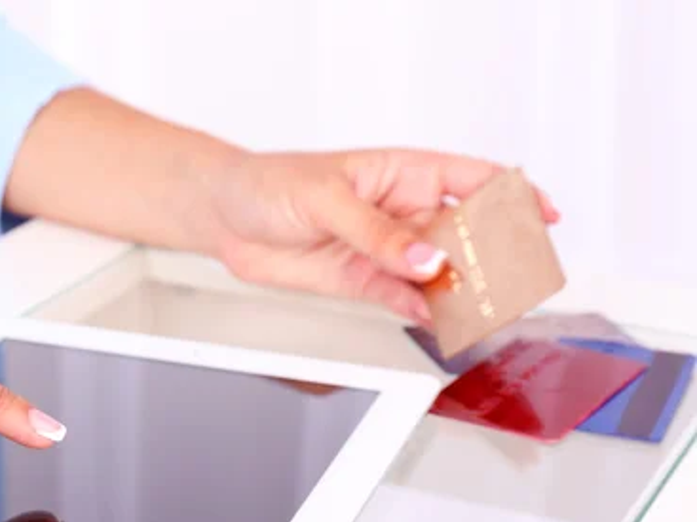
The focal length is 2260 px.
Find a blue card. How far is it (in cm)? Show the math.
Position in the image: (640, 393)
Endpoints: (610, 433), (669, 354)
Apparent span = sqrt((669 - 610)^2 + (433 - 354)^2) = 99 px
True span: about 3.6 cm
Distance from the camera = focal length * true span / apparent span = 2260 * 3.6 / 99 = 82.2 cm
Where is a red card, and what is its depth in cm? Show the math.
Position in the image: (536, 388)
Endpoints: (432, 407), (644, 369)
Apparent span = sqrt((644 - 432)^2 + (407 - 369)^2) = 215 px
True span: about 7.9 cm
Distance from the camera = focal length * true span / apparent span = 2260 * 7.9 / 215 = 83.0 cm
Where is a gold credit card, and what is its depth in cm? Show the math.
Position in the image: (490, 262)
Endpoints: (449, 357), (525, 177)
Apparent span = sqrt((525 - 449)^2 + (357 - 177)^2) = 195 px
True span: about 7.3 cm
Distance from the camera = focal length * true span / apparent span = 2260 * 7.3 / 195 = 84.6 cm
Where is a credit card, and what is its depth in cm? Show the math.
Position in the image: (521, 333)
Endpoints: (422, 350), (620, 327)
Apparent span = sqrt((620 - 422)^2 + (350 - 327)^2) = 199 px
True span: about 7.7 cm
Distance from the camera = focal length * true span / apparent span = 2260 * 7.7 / 199 = 87.4 cm
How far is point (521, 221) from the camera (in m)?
0.84
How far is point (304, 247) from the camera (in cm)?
93.3
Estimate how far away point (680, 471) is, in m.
0.77
